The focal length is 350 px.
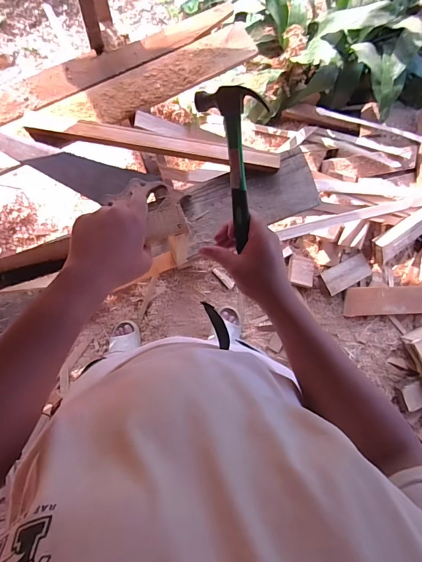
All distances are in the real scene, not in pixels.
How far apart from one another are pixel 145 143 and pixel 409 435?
0.745 metres

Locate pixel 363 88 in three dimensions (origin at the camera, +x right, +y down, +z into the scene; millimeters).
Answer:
(619, -785, 1402)

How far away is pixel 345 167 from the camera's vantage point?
1385mm

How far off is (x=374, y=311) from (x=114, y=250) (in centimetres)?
132.3

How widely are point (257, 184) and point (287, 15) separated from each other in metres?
0.684

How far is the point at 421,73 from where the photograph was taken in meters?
1.287

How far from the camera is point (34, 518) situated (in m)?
0.205

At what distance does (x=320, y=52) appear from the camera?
1.032 meters

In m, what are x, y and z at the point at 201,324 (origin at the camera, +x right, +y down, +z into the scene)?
(-0.040, 0.181, 1.448)

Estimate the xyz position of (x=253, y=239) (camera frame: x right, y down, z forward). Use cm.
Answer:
(5.7, -5.5, 45.8)

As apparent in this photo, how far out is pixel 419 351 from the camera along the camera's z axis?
4.598 ft

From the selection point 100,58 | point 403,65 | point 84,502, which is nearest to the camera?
point 84,502

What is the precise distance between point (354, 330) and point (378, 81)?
0.958 m

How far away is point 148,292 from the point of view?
1391 millimetres

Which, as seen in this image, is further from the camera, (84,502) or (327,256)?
(327,256)

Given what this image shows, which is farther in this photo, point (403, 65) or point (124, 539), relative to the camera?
point (403, 65)

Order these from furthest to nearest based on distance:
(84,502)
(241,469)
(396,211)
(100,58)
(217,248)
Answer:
(396,211) > (100,58) > (217,248) > (241,469) > (84,502)

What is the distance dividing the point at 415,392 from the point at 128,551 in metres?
1.606

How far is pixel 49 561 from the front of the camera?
181 millimetres

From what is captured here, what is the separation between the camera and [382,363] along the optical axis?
58.87 inches

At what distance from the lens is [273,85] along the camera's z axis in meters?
1.270

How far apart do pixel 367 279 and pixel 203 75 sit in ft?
3.506

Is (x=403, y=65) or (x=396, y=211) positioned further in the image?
(x=396, y=211)
